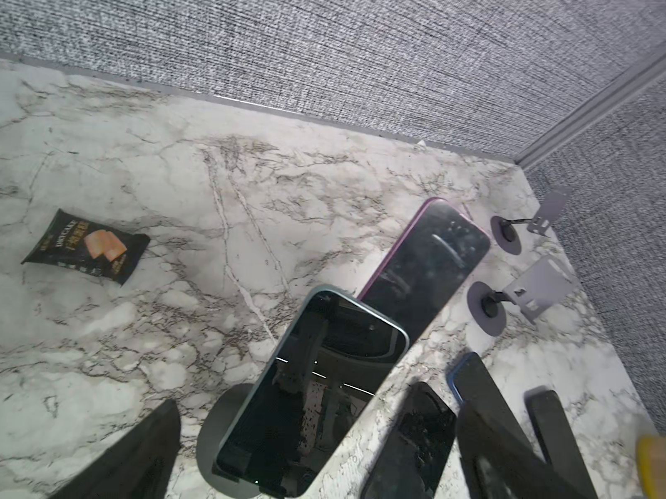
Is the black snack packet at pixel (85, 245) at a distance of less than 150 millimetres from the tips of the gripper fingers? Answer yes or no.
No

